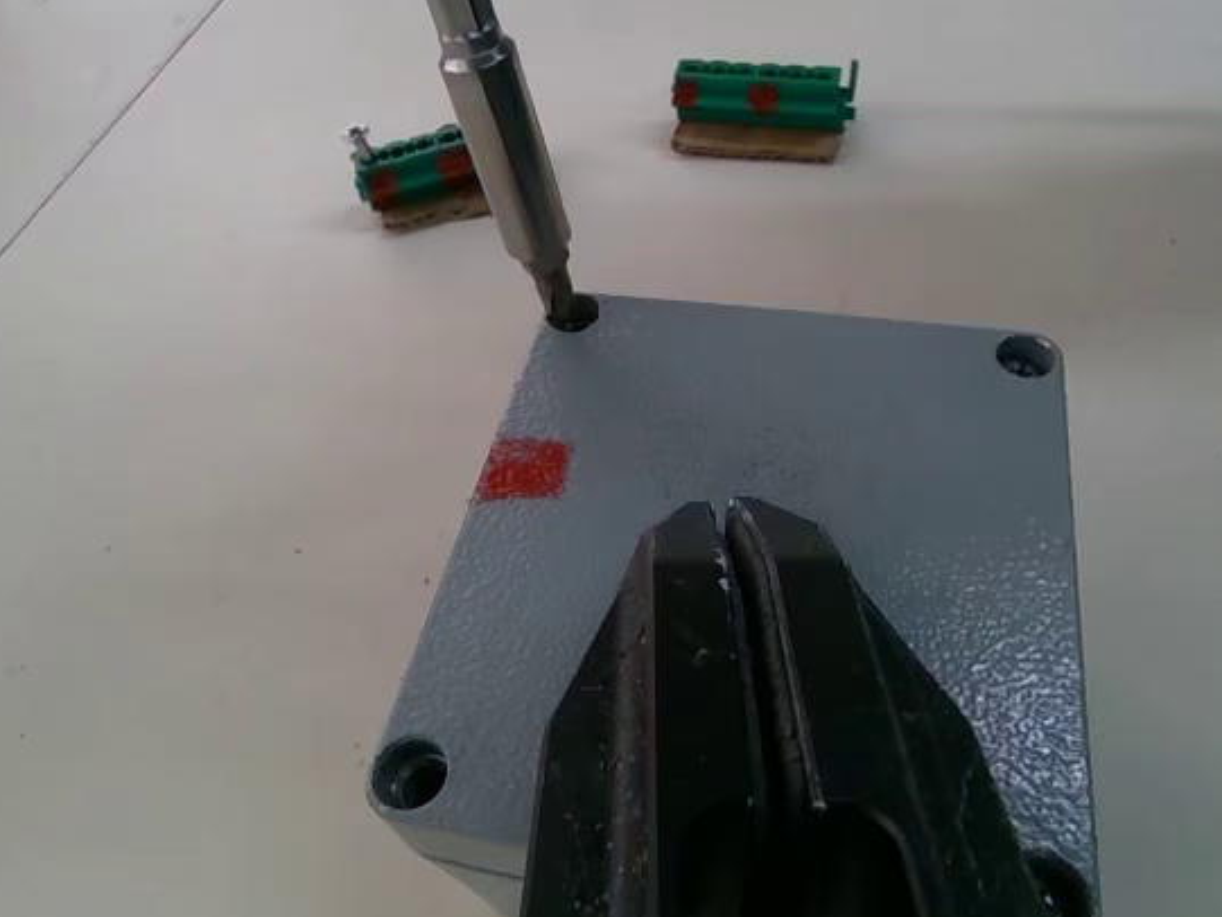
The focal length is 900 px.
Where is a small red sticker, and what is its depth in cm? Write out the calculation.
Position in the image: (527, 468)
Edge pixels: (484, 469), (568, 469)
Size in pixels = 568 - 484 = 84 px
True size ≈ 1.1 cm
Depth = focal length * true size / size in pixels = 900 * 1.1 / 84 = 11.8 cm
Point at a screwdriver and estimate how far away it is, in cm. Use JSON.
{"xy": [482, 68], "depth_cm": 10.0}
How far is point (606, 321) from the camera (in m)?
0.126
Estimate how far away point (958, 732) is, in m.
0.065
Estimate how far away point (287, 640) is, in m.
0.169
